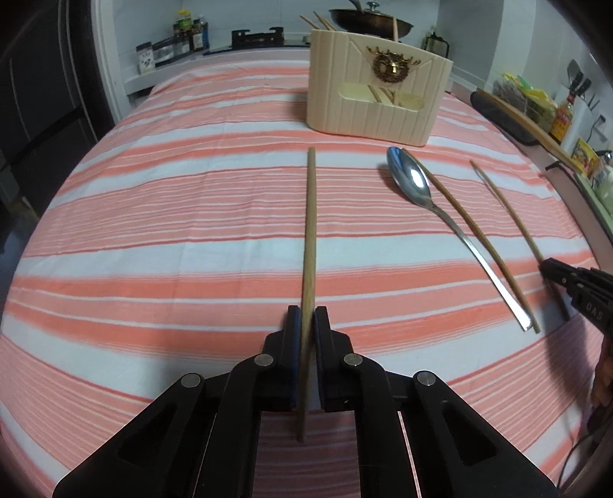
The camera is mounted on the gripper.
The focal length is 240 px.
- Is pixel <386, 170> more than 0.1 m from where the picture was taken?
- Yep.
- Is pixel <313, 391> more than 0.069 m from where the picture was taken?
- Yep.
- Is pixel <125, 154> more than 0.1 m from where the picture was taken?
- Yep.
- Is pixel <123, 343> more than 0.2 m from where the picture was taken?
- Nope.
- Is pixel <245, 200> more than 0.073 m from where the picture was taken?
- Yep.
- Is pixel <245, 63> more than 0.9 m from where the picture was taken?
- Nope.
